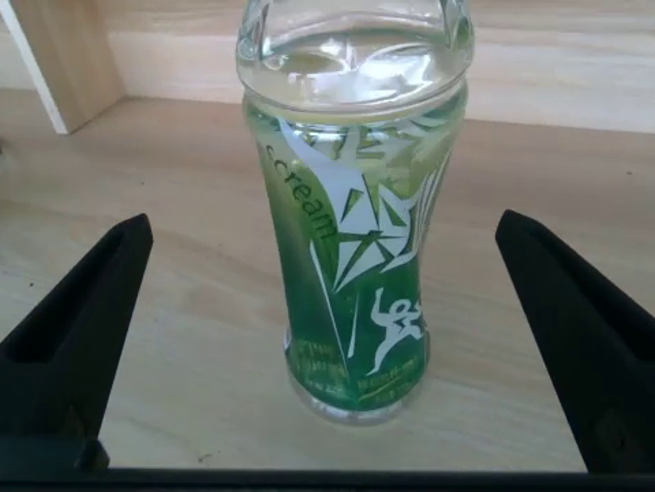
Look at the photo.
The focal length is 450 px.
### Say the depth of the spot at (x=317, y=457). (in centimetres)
19.1 cm

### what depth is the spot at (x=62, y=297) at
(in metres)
0.083 m

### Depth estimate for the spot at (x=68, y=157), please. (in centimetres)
41.6 cm

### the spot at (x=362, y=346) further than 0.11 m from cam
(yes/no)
yes

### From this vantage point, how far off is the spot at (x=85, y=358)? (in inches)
3.1 in

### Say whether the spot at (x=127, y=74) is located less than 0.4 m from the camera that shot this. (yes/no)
no

